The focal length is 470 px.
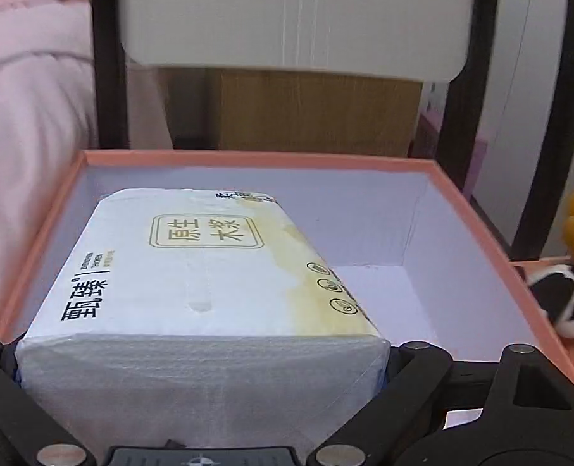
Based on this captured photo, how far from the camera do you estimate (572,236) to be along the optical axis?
35.1cm

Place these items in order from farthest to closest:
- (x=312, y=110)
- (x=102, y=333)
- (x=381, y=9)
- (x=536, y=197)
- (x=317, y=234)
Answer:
1. (x=312, y=110)
2. (x=536, y=197)
3. (x=317, y=234)
4. (x=381, y=9)
5. (x=102, y=333)

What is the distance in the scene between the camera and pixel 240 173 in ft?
1.170

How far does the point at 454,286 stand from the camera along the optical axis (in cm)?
34.0

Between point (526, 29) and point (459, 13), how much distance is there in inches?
28.71

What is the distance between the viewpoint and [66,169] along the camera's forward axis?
32.5 cm

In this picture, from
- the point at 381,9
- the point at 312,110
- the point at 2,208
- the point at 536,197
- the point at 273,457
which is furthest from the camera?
the point at 312,110

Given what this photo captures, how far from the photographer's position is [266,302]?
106 mm

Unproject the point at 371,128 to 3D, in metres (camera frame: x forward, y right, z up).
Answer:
(0.903, 0.168, 0.201)

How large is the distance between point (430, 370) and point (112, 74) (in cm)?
32.3

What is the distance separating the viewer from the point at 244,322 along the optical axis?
0.320 ft

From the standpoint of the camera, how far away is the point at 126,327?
0.090 m

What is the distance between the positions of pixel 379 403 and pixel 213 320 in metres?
0.038

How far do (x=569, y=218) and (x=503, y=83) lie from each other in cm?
78.2

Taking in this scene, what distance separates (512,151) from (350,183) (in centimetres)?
79.9

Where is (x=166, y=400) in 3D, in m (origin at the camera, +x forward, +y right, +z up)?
(0.092, -0.024, -0.035)

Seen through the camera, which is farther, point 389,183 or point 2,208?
point 389,183

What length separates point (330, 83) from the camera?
0.821m

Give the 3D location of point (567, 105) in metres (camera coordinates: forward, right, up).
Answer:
(0.399, 0.284, 0.118)

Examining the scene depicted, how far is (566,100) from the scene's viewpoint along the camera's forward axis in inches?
15.70

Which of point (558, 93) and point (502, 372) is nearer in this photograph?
point (502, 372)

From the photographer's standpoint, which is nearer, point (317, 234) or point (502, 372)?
point (502, 372)

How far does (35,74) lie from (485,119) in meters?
1.054
